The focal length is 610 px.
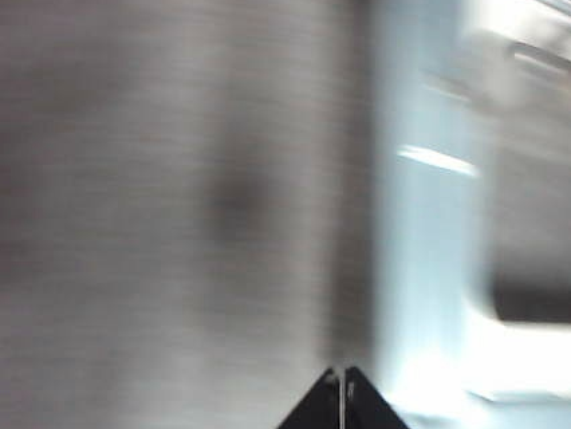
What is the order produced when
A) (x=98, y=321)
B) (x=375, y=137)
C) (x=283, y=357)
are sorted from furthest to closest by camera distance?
1. (x=375, y=137)
2. (x=283, y=357)
3. (x=98, y=321)

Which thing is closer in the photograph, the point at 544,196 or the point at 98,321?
the point at 98,321

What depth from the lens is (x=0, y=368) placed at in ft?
0.503

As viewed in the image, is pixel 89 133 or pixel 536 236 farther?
pixel 536 236

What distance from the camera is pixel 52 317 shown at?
0.523ft

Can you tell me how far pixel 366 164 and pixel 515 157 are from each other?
7.2cm

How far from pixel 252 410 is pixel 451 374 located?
0.196ft

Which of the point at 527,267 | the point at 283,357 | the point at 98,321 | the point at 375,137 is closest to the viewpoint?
the point at 98,321

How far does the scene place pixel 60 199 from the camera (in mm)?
163

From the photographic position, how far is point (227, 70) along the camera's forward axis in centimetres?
18.7

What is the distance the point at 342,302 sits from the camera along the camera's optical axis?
196 millimetres

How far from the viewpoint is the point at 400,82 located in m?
0.162

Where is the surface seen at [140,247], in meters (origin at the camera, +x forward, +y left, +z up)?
(0.170, 0.039, -0.009)

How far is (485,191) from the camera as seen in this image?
0.749ft

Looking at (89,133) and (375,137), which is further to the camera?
(375,137)

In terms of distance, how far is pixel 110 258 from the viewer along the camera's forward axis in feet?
0.547

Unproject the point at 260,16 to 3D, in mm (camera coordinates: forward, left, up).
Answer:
(193, 7, 61)

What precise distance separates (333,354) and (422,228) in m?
0.057

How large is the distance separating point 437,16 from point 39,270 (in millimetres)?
125

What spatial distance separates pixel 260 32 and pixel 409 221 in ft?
0.257

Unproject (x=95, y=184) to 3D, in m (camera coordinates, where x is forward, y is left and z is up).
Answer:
(0.167, 0.050, 0.008)

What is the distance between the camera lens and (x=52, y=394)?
15.8 cm
